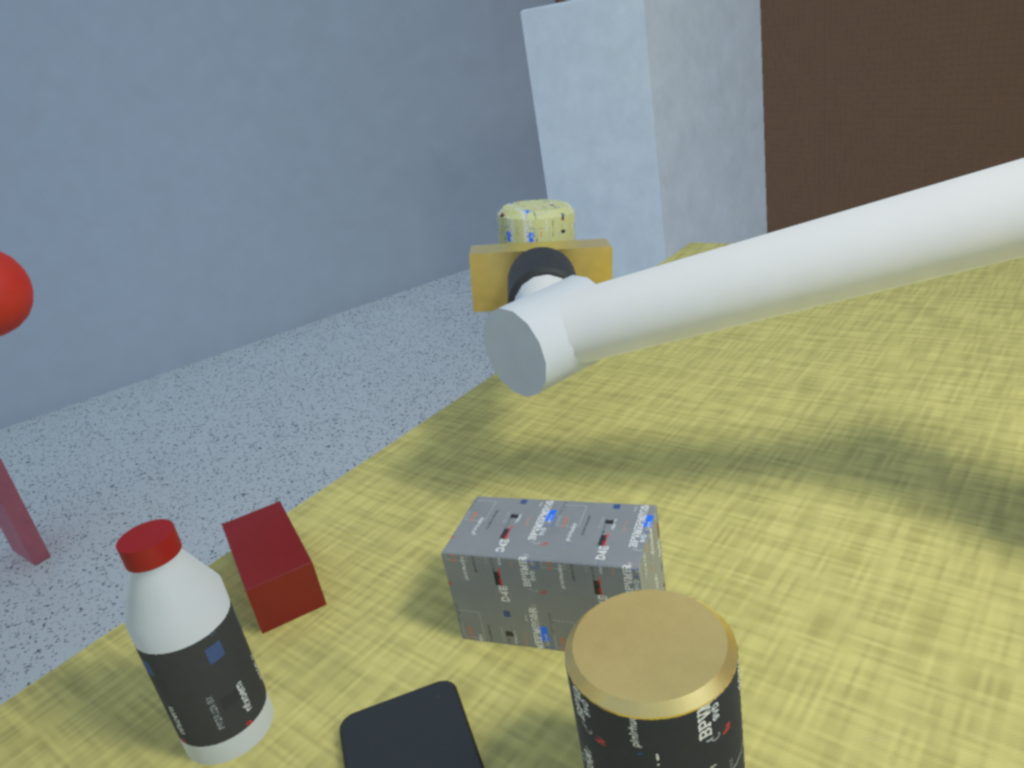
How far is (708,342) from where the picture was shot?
34.45 inches

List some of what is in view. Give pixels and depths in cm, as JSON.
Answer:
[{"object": "box", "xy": [546, 565], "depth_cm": 46.0}, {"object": "bottle", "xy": [192, 646], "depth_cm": 42.2}]

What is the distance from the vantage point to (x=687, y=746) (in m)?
0.312

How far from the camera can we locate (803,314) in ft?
2.957

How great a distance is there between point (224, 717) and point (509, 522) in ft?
0.653

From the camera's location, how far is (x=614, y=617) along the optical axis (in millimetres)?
352

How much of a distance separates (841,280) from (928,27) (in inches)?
103.89

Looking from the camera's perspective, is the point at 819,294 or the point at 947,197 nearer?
the point at 947,197

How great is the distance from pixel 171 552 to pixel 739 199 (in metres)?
1.698

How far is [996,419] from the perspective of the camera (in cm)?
64.1

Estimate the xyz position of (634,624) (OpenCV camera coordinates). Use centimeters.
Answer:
(5.4, 10.7, 34.6)

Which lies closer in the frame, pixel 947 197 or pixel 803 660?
pixel 947 197

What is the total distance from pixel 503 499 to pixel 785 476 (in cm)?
24.1

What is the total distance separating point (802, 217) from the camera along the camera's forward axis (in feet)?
10.552

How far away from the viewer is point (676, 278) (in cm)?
48.5

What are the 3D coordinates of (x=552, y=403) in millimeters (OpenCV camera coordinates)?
(42, 20, 803)

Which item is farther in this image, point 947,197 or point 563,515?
point 563,515

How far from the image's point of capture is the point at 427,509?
2.171 ft
